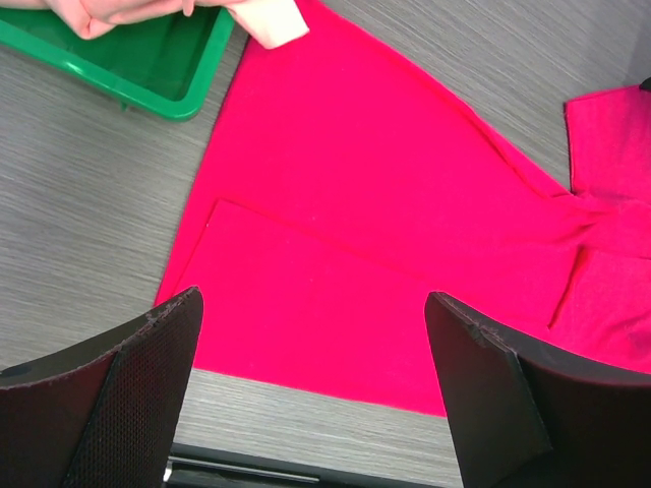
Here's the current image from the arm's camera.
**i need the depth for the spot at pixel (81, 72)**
~9.2 in

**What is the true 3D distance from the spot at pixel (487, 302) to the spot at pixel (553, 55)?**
~11.8 in

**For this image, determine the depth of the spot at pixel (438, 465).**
~16.2 in

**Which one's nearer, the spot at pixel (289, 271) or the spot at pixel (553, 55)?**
The spot at pixel (289, 271)

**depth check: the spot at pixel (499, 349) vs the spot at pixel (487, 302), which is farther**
The spot at pixel (487, 302)

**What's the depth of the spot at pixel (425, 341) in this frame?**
~15.7 in

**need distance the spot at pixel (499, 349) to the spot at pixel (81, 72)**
~10.4 in

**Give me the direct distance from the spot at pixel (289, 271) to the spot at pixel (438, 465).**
~10.3 in

